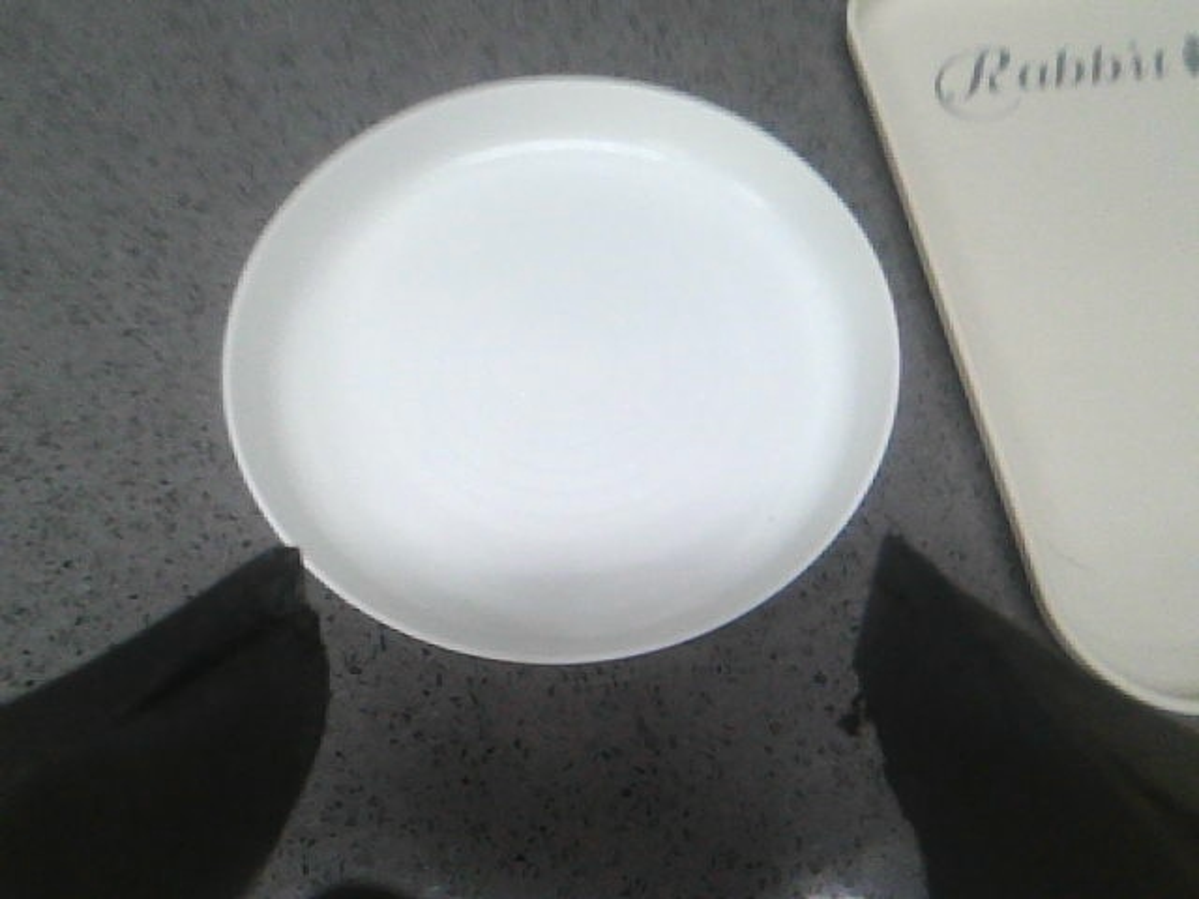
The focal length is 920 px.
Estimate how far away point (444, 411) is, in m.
0.263
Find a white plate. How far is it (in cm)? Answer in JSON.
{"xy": [564, 347], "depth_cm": 27.2}
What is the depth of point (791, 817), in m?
0.220
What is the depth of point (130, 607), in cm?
23.8
